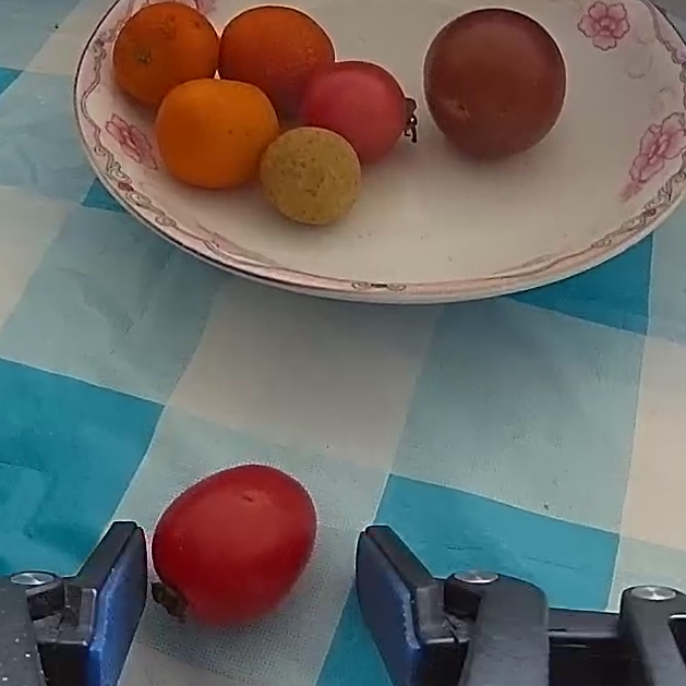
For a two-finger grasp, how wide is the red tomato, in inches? Best guess: 1 inch.
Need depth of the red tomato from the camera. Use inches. About 5 inches.
